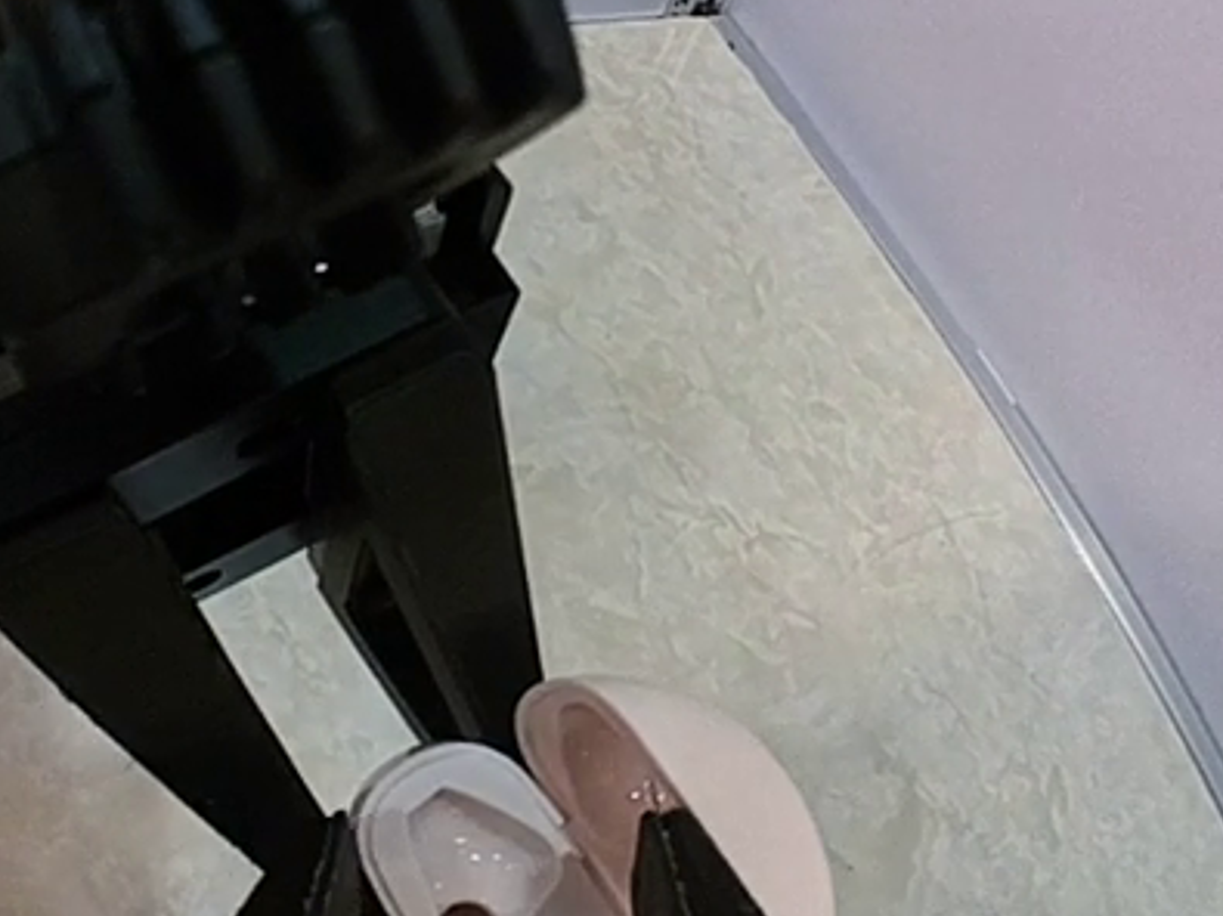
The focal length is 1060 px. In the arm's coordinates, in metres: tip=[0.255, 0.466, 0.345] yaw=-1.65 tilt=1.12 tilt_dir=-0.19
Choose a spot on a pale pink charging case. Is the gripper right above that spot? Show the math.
Pale pink charging case: at (500, 871)
Going straight down, the gripper lands at: (477, 873)
Error right in the picture: about 0.002 m
Error up in the picture: about 0.000 m
Picture right, in the arm's axes = (cos(yaw), sin(yaw)) = (cos(-1.65), sin(-1.65)) = (-0.079, -0.997)
Picture up, in the arm's axes = (-sin(yaw), cos(yaw)) = (0.997, -0.079)
Move = error right * picture right + error up * picture up = 0.002 * (-0.079, -0.997) + 0.000 * (0.997, -0.079) = (0.000, -0.002) m
New position = tip + move = (0.255, 0.466) + (0.000, -0.002) = (0.255, 0.464) m
Length of the move = sqrt(0.000^2 + (-0.002)^2) = 0.002 m
Lined up (within 0.02 m)? 0.002 < 0.02, so yes
